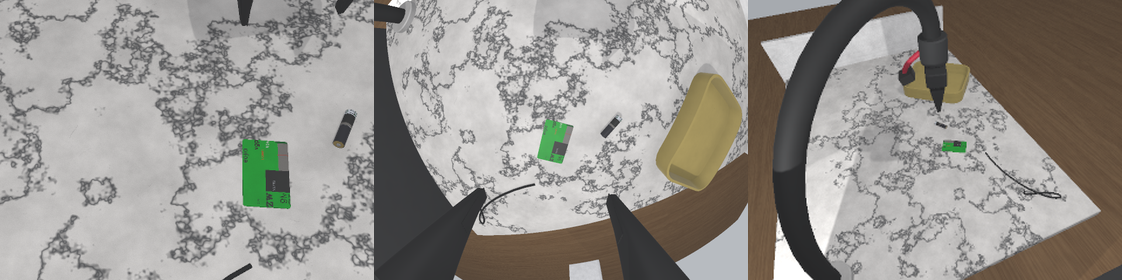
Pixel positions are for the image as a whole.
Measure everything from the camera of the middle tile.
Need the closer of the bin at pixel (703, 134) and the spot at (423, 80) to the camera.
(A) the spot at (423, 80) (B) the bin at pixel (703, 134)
A
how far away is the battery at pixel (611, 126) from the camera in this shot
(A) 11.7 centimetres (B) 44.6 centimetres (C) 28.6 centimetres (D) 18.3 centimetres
C
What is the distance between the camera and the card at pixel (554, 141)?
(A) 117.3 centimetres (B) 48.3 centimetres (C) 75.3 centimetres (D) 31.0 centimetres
D
